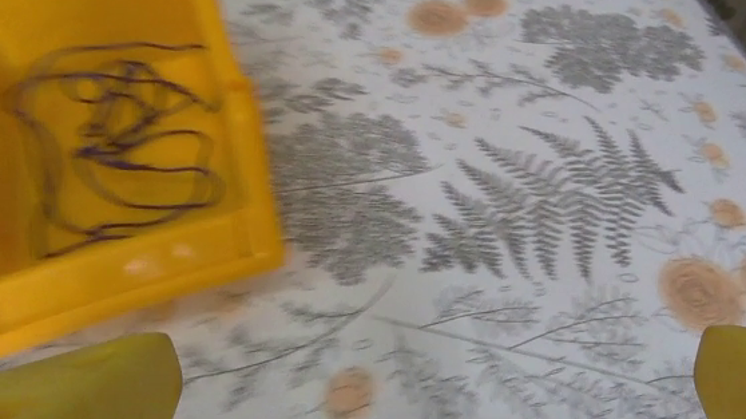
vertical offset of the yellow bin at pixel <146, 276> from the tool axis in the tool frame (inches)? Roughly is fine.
2 down
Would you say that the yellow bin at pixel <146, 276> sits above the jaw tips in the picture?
yes
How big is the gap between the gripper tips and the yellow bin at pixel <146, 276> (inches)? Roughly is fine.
6
